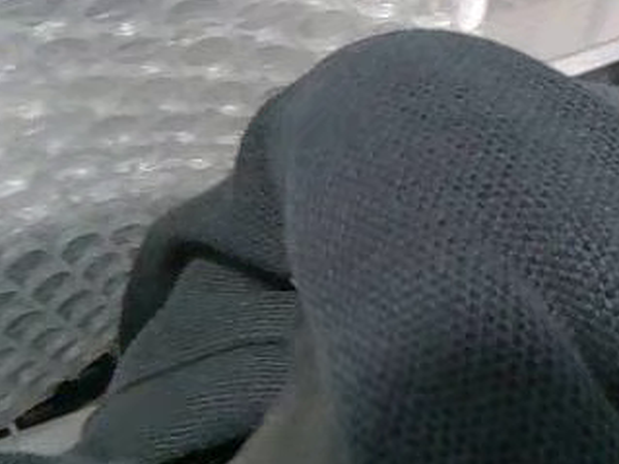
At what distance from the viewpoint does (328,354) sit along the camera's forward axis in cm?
6.1

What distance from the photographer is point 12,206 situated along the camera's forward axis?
0.139 metres

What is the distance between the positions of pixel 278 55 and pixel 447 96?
0.071 metres

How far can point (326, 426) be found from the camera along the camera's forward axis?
0.208 feet

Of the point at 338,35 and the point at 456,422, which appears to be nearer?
the point at 456,422

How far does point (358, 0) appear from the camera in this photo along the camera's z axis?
0.408 feet

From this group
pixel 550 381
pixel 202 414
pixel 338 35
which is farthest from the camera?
pixel 338 35

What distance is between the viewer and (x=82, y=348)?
178 millimetres

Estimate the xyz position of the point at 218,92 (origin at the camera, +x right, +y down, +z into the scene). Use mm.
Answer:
(-15, -23, 134)

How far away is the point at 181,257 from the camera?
0.113 metres

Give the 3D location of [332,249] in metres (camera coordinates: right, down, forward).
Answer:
(0.002, 0.001, 0.062)

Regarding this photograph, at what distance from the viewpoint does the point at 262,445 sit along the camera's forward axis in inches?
2.75

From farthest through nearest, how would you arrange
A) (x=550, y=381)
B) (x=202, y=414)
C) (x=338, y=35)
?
(x=338, y=35) → (x=202, y=414) → (x=550, y=381)

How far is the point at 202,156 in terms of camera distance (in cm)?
14.6

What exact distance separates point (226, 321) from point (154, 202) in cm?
5.0

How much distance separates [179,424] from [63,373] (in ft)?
0.302

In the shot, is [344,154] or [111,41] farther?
[111,41]

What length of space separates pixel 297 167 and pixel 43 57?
6.1 centimetres

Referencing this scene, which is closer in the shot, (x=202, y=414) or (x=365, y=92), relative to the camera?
(x=365, y=92)

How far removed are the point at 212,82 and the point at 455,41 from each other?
6.7cm

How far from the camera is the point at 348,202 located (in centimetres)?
6.2

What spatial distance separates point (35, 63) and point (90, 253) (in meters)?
0.049

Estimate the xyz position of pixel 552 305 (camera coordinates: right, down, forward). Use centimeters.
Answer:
(1.8, 0.5, 5.5)
